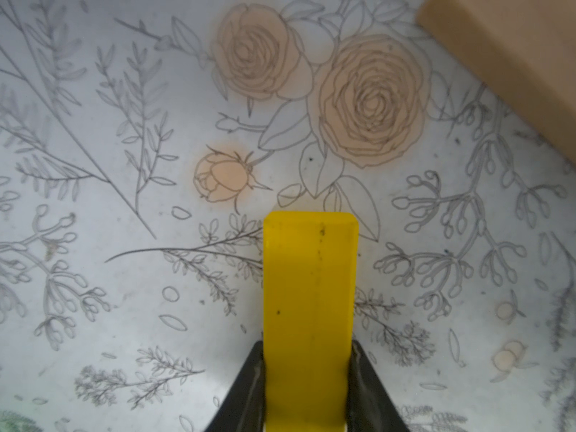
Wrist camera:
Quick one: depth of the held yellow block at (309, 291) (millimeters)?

75 mm

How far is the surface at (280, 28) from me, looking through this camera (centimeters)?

7.7 cm

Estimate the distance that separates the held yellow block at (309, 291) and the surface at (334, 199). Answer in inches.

1.2 in

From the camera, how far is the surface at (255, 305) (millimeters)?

94 mm

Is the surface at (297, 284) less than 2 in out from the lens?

No

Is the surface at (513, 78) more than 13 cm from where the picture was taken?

No

